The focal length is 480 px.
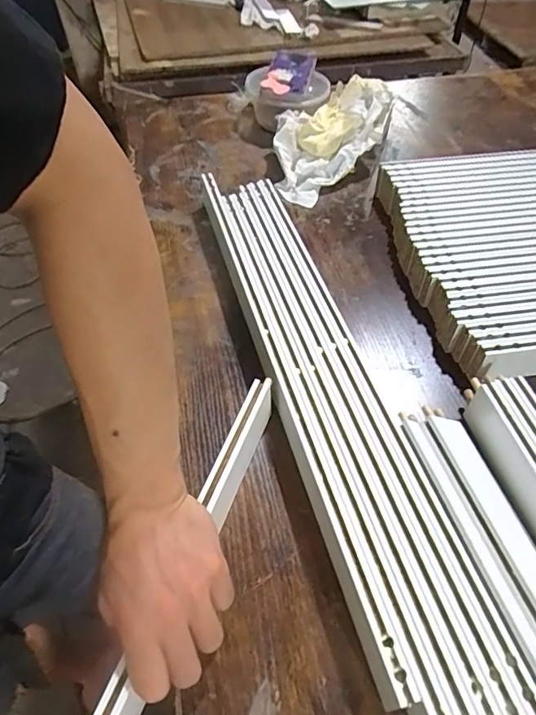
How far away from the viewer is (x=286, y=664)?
0.35 metres

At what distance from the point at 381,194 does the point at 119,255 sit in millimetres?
524

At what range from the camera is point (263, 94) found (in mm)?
787

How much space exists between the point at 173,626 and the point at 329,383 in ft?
0.82

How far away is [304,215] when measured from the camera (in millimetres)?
724

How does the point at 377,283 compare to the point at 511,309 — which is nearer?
the point at 511,309

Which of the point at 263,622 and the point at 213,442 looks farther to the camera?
the point at 213,442

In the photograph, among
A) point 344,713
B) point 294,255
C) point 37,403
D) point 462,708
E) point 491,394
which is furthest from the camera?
point 37,403

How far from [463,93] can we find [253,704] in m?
1.03

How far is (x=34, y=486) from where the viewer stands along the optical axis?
54.0cm

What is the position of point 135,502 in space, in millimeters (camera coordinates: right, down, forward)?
(-93, 102, 333)

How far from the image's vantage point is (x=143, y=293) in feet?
0.97

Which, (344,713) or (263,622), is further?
(263,622)

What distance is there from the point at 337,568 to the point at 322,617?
40 millimetres

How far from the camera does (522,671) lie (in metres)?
0.31

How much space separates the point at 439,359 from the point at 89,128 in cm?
42.7

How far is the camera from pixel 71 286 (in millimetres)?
271

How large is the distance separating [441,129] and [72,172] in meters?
0.79

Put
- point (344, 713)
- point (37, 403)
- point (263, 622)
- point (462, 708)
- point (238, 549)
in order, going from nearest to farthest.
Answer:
1. point (462, 708)
2. point (344, 713)
3. point (263, 622)
4. point (238, 549)
5. point (37, 403)

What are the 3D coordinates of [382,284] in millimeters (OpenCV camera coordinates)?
(152, -97, 631)

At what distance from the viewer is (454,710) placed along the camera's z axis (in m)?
0.30

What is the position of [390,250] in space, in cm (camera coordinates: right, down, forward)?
(17.2, -15.0, 66.9)

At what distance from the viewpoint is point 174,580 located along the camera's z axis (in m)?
0.32
